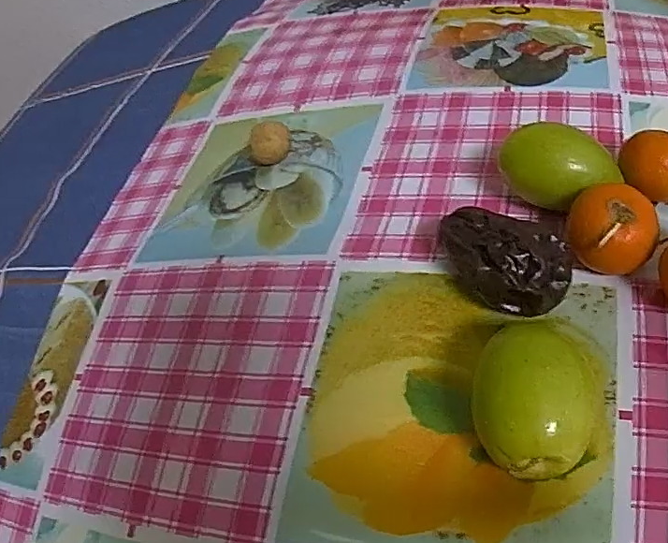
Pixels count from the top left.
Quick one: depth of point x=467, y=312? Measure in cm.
~21.6 cm.
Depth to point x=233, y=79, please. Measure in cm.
~39.3 cm.
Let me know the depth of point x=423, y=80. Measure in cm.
~32.1 cm.
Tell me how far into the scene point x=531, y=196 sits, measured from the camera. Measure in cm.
~22.8 cm.
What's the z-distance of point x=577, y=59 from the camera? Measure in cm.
~30.3 cm.
